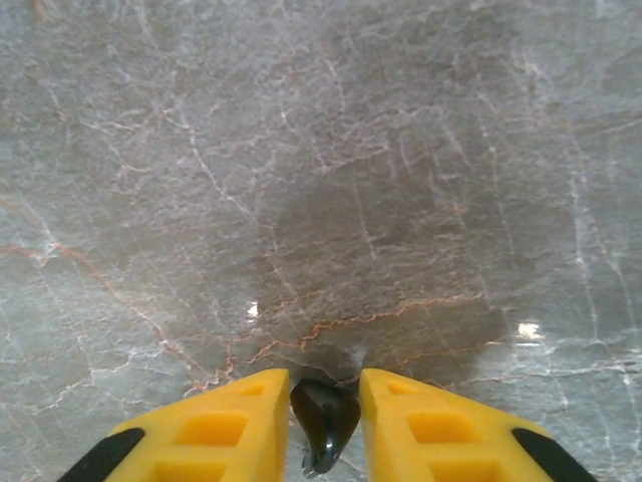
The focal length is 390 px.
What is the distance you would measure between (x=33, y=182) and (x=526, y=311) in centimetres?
11.0

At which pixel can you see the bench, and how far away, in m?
(352, 152), 0.072 m

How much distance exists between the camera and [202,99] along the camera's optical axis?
0.242 ft

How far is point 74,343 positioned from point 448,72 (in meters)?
0.113

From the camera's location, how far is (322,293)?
8.5cm

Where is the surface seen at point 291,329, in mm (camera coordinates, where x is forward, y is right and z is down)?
(90, -8, 21)

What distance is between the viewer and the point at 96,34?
0.073m

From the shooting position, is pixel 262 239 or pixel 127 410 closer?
pixel 262 239

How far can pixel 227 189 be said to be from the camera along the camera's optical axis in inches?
3.14

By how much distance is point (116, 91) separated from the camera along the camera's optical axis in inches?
3.01

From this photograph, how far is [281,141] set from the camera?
74 mm

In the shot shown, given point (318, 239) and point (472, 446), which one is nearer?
point (472, 446)

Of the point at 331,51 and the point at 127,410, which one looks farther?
the point at 127,410

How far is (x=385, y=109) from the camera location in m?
0.068

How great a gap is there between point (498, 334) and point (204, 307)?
0.065 metres

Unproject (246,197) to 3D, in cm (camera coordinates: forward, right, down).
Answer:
(8.0, -1.6, -0.8)

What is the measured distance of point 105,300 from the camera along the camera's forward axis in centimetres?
9.8

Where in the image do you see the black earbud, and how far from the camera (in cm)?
[323,427], 8.6 cm

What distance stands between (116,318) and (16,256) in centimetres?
3.0
